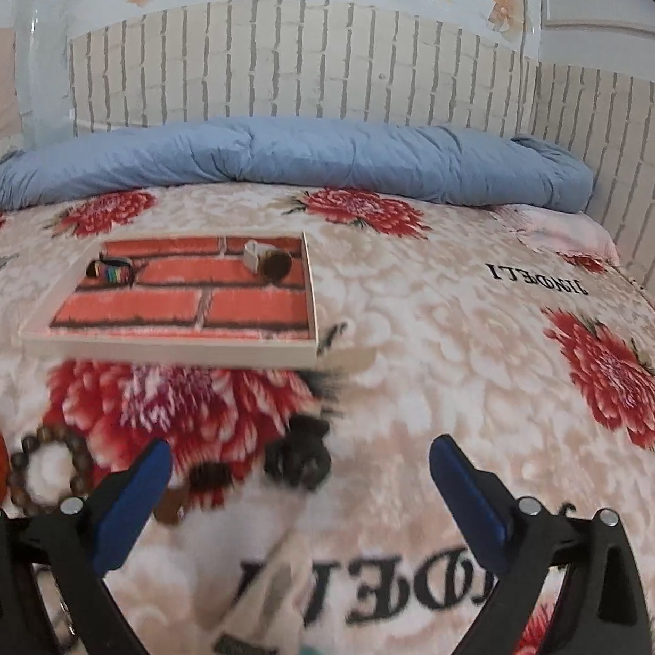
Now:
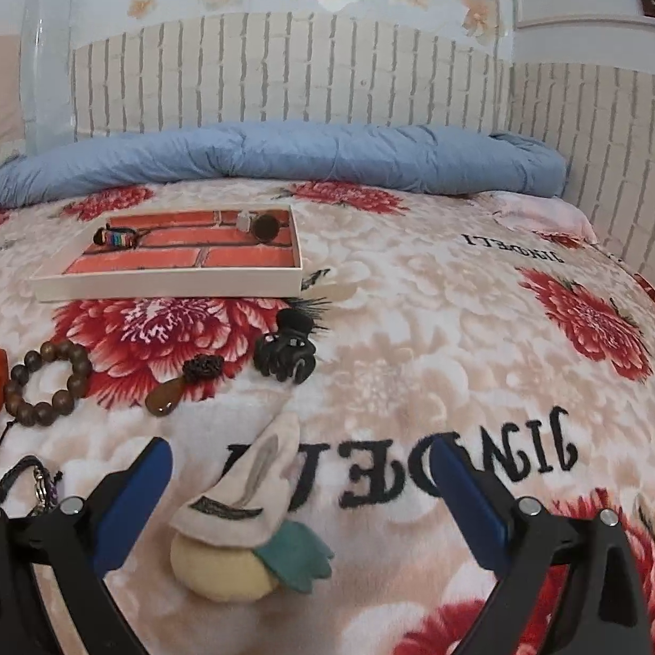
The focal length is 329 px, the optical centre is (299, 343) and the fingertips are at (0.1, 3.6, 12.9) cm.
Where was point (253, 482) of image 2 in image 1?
[267, 610]
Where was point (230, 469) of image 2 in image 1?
[245, 594]
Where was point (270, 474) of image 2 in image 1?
[283, 604]
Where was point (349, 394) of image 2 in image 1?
[362, 503]
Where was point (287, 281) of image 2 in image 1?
[300, 355]
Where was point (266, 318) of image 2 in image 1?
[277, 399]
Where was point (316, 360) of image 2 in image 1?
[330, 462]
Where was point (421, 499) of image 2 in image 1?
[421, 615]
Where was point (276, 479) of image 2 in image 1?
[289, 609]
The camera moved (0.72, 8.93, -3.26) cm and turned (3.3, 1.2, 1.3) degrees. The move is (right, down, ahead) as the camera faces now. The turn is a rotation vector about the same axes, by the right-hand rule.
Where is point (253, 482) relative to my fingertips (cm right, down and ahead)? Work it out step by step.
Same point in image 1: (267, 610)
Lens distortion: too large to triangulate
Depth ≈ 16.5 cm
Right of the camera ≈ -2.5 cm
Down from the camera ≈ 7.5 cm
Offset = (right, down, depth) - fingertips = (-2.5, 7.5, 16.5) - (0.1, 3.6, 12.9) = (-2.6, 3.9, 3.6) cm
Between the fingers? no
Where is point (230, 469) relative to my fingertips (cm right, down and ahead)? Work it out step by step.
Same point in image 1: (245, 594)
Lens distortion: too large to triangulate
Depth ≈ 17.7 cm
Right of the camera ≈ -4.0 cm
Down from the camera ≈ 7.3 cm
Offset = (right, down, depth) - fingertips = (-4.0, 7.3, 17.7) - (0.1, 3.6, 12.9) = (-4.1, 3.7, 4.8) cm
Between the fingers? no
